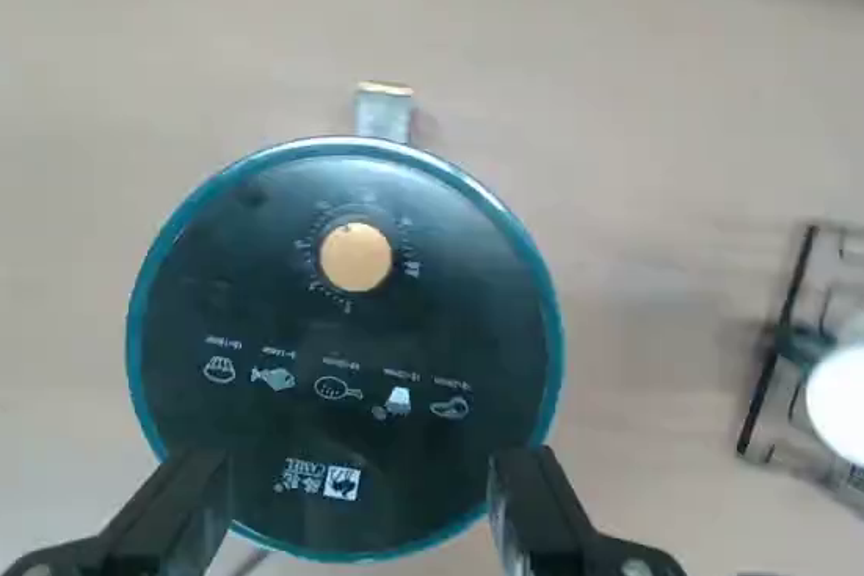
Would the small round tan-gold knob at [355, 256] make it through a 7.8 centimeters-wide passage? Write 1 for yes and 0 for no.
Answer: 1
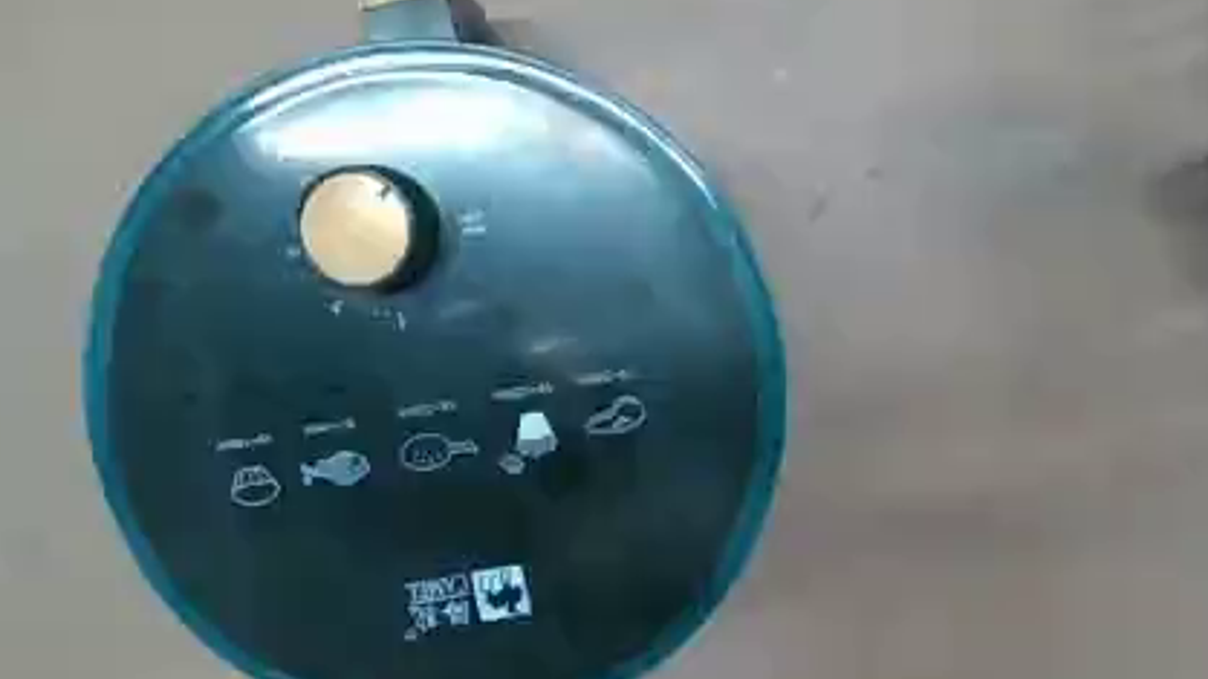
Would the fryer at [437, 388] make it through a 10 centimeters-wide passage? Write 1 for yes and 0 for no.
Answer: 0
